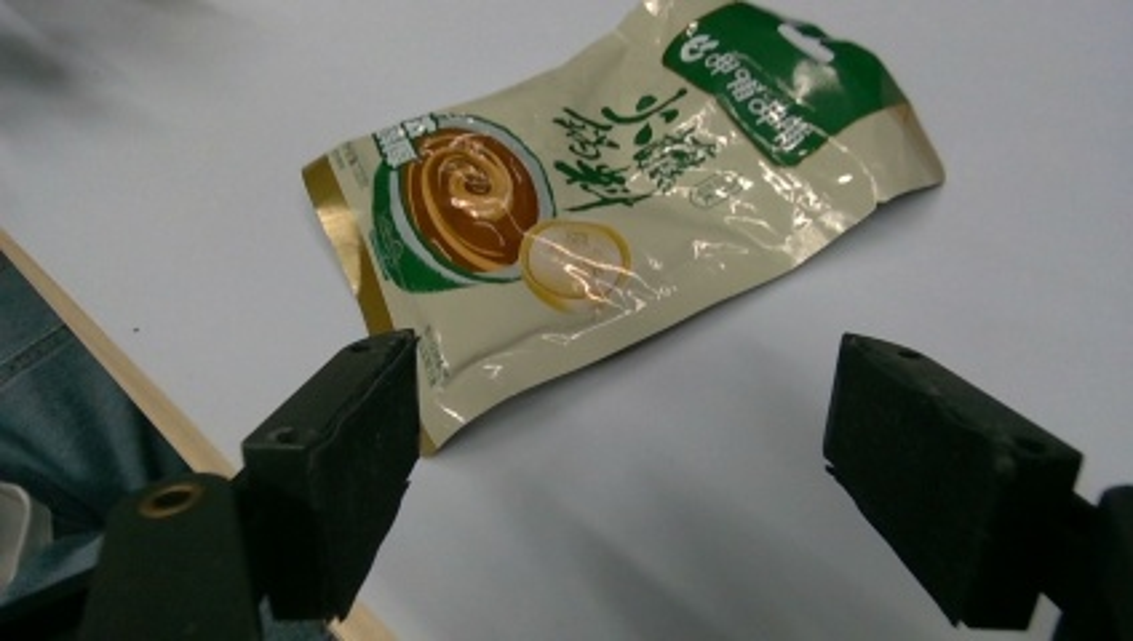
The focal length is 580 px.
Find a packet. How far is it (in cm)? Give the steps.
Pixel: (565, 209)
Edges: (365, 307), (869, 55)
Size in the image = √((869 - 365)² + (307 - 55)²) = 563 px
True size ≈ 16.9 cm
Depth = focal length × true size / size in the image = 580 × 16.9 / 563 = 17.4 cm
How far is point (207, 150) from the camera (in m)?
0.233
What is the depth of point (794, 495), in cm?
12.8
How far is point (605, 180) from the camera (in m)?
0.176
